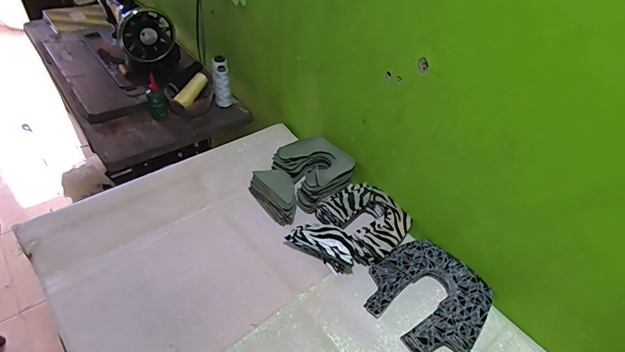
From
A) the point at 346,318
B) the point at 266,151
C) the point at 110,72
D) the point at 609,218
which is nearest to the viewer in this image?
the point at 609,218

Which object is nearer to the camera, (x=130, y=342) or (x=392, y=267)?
(x=130, y=342)

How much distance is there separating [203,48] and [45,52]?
1.586 feet

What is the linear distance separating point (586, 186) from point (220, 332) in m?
0.566

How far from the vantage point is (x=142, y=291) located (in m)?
0.648

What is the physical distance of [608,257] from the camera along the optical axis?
0.507m

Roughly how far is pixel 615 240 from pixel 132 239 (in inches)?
30.32

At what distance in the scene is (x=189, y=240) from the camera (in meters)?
0.742

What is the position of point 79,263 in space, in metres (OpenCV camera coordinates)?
(-0.416, 0.156, 0.680)

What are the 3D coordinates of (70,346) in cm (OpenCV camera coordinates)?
(-36.1, 25.5, 57.0)

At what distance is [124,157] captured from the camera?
0.916 meters

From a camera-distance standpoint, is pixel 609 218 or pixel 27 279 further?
pixel 27 279

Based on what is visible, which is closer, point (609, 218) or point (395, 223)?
point (609, 218)

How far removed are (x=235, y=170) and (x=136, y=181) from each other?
212 millimetres

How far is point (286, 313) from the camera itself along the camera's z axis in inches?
25.37

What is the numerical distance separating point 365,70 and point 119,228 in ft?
1.846

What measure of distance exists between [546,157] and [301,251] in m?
0.433

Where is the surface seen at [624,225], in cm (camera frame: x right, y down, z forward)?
(38.8, 6.1, 47.6)

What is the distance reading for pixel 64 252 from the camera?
69.6 cm

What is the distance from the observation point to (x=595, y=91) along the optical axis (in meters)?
0.451

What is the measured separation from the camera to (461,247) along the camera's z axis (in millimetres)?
707

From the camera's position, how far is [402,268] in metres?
0.704

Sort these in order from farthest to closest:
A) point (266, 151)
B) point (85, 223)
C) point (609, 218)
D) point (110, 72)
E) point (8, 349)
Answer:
point (8, 349)
point (110, 72)
point (266, 151)
point (85, 223)
point (609, 218)
